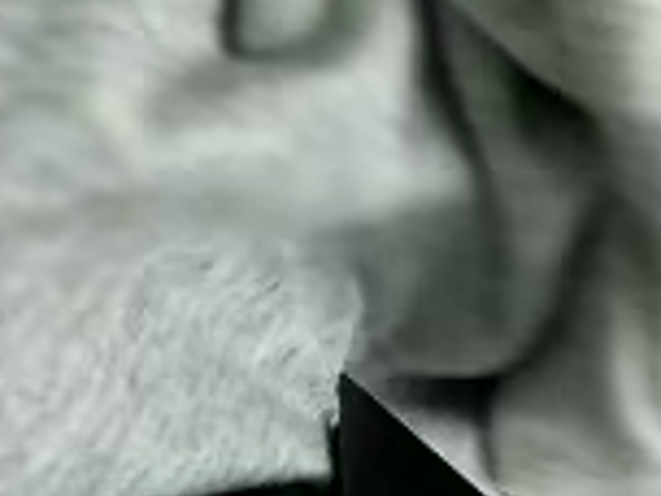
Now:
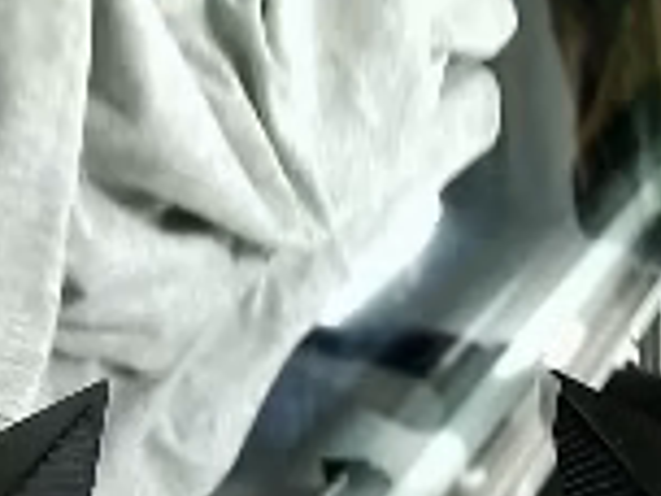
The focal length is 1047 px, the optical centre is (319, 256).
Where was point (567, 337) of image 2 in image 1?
out of view
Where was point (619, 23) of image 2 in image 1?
out of view
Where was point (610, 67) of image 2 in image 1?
out of view
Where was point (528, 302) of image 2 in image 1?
out of view
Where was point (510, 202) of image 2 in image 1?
out of view
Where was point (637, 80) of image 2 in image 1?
out of view
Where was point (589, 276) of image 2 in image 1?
out of view
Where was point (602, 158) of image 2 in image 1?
out of view
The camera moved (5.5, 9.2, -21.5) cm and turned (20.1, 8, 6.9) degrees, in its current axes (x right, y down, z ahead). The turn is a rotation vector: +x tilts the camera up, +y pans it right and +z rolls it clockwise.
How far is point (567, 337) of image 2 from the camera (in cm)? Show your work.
In image 1: out of view, so can't triangulate
Estimated depth ~ 79.1 cm
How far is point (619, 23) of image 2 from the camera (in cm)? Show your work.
In image 1: out of view, so can't triangulate
Estimated depth ~ 80.9 cm
